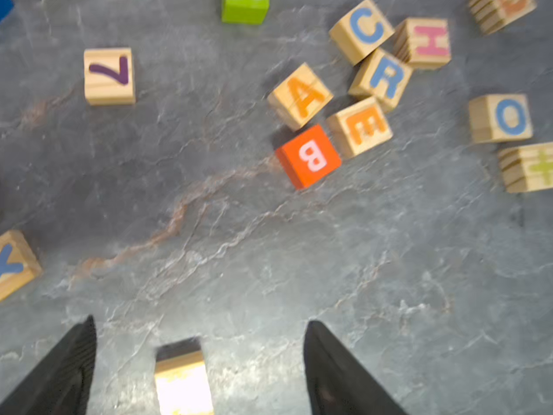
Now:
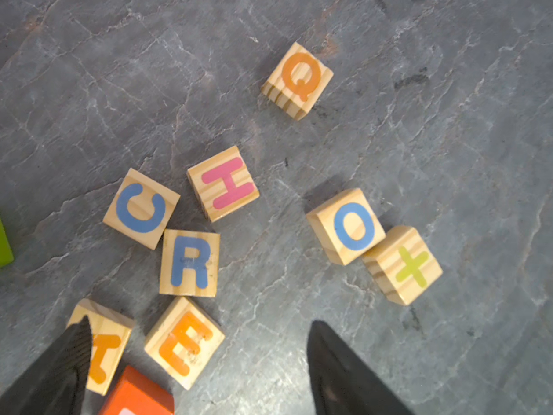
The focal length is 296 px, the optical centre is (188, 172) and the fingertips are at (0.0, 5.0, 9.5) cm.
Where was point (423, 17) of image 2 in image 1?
out of view
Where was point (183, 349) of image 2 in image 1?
[362, 128]
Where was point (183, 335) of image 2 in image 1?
[365, 119]
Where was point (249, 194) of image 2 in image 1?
[442, 56]
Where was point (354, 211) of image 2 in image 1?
[515, 107]
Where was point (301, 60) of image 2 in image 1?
out of view
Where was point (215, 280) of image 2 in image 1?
[398, 98]
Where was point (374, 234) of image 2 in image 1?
[524, 130]
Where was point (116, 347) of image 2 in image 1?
[320, 102]
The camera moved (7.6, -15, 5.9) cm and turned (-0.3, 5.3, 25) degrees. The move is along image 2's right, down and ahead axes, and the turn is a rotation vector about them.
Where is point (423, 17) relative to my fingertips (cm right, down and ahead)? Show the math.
Same point in image 1: out of view, so can't triangulate
Depth by eye ≈ 20.3 cm
Right of the camera ≈ 16.1 cm
Down from the camera ≈ -10.0 cm
From the fingertips = (right, down, depth) - fingertips = (16.1, -10.0, 20.3) - (0.0, 5.0, 9.5) = (16.1, -15.0, 10.8) cm
If I closed now, would that point be between the fingertips? no
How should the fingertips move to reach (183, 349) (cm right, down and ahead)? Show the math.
Same point in image 1: (362, 128)
Lens distortion: small
With the camera's turn undone = (362, 128) rotated by (0.3, -5.3, -25) degrees = (295, 68)
Shift in y = 68 - 349 = -281 px
Pixels from centre = 68 - 172 = -104 px
Depth = (focal length * move down - pixels from centre * move ahead) / shift = (296 * (-15) - (-104) * 5.9) / (-281) = (-4440 - (-613.6)) / (-281) = -3826.4 / (-281) = 13.6 cm
Right of the camera ≈ -0.3 cm
Down from the camera ≈ 7.6 cm
From the fingertips = (right, down, depth) - fingertips = (-0.3, 7.6, 13.6) - (0.0, 5.0, 9.5) = (-0.3, 2.6, 4.1) cm
If I closed now, would that point be between the fingertips? no
